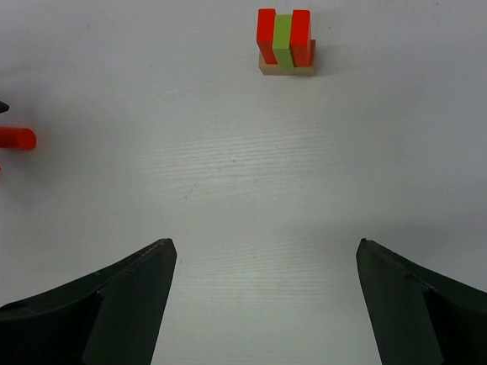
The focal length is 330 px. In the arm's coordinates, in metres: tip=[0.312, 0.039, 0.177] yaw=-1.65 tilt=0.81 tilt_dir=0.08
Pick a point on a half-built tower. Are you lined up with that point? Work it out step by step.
Half-built tower: at (286, 42)
Where the gripper would land if lowered vertically: (297, 211)
Gap right in the picture ≈ -0.001 m
Gap up in the picture ≈ 0.132 m
Picture right, in the arm's axes = (cos(yaw), sin(yaw)) = (cos(-1.65), sin(-1.65)) = (-0.079, -0.997)
Picture up, in the arm's axes = (-sin(yaw), cos(yaw)) = (0.997, -0.079)
Move = gap right × picture right + gap up × picture up = -0.001 × (-0.079, -0.997) + 0.132 × (0.997, -0.079) = (0.132, -0.009) m
New position = tip + move = (0.312, 0.039) + (0.132, -0.009) = (0.444, 0.030) m
Length of the move = √(0.132² + (-0.009)²) = 0.132 m
Lined up (within 0.02 m)? 0.132 ≥ 0.02, so no
